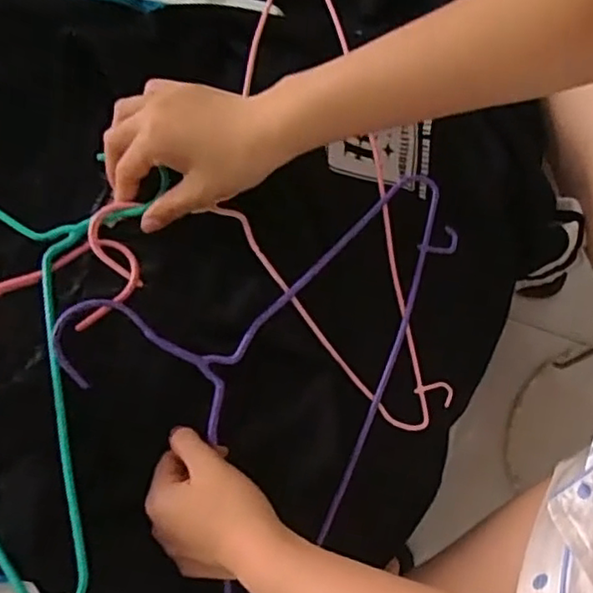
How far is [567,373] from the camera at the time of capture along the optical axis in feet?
3.13

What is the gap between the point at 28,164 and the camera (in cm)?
53.0

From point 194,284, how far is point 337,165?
0.15 m

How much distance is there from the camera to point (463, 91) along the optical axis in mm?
370

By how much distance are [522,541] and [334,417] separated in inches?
7.99

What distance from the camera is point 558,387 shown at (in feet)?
3.13

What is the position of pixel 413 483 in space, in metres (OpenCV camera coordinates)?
(0.117, 0.181, 0.584)

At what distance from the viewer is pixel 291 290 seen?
47.6 cm

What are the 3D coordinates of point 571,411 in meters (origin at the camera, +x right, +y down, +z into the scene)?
(0.445, 0.186, 0.942)

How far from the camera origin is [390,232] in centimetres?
50.1

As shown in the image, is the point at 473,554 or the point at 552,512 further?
the point at 473,554

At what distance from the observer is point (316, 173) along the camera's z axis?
0.51 m

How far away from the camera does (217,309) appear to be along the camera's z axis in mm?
495

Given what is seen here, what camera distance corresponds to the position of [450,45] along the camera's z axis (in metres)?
0.34

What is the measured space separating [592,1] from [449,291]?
1.075 ft

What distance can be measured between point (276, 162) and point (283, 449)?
21.1 centimetres

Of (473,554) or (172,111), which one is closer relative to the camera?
(172,111)

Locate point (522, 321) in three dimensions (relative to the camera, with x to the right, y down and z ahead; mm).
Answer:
(375, 42, 980)

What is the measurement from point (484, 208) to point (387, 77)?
248 millimetres

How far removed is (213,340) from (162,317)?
0.04m
